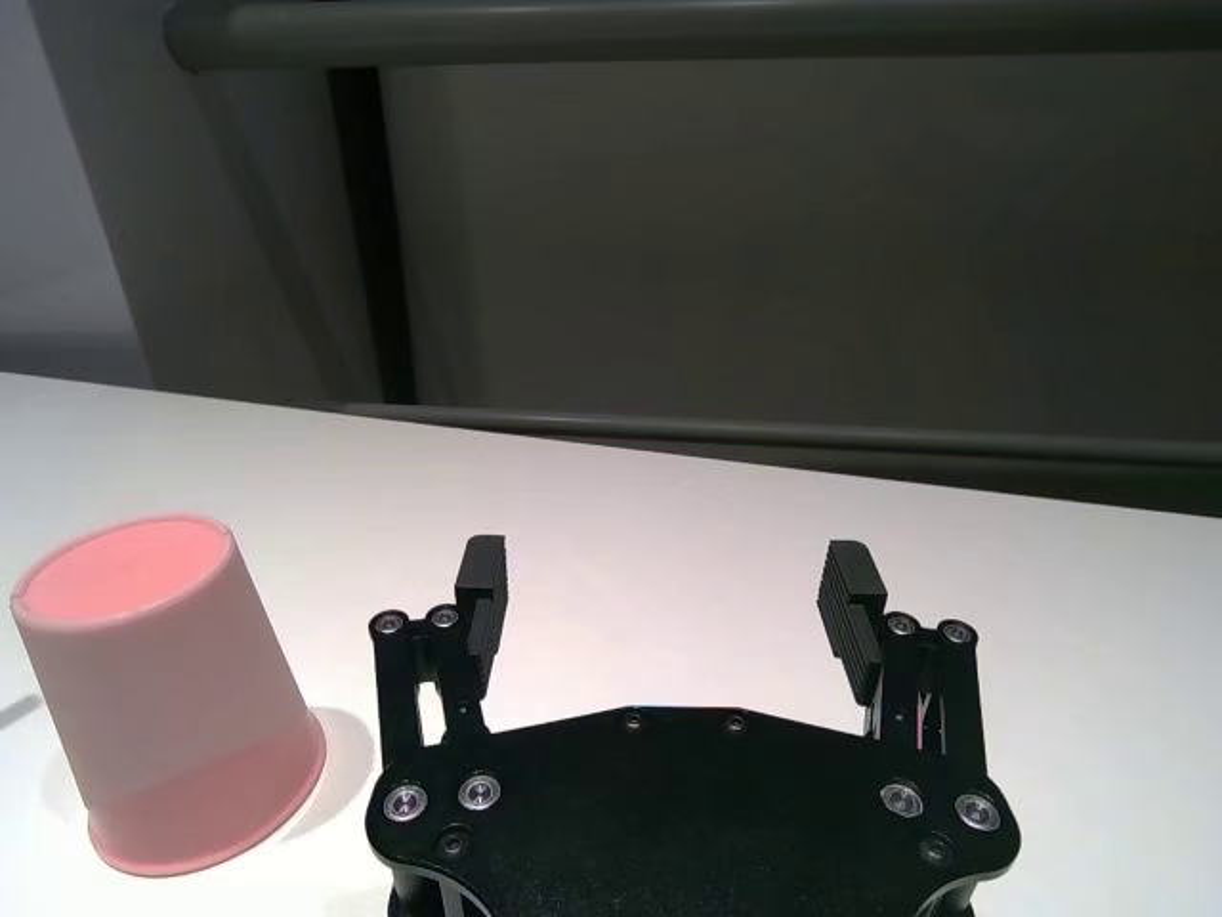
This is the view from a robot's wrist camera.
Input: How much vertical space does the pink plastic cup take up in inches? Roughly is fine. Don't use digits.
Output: Three inches.
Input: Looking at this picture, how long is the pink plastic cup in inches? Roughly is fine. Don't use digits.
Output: Four inches.
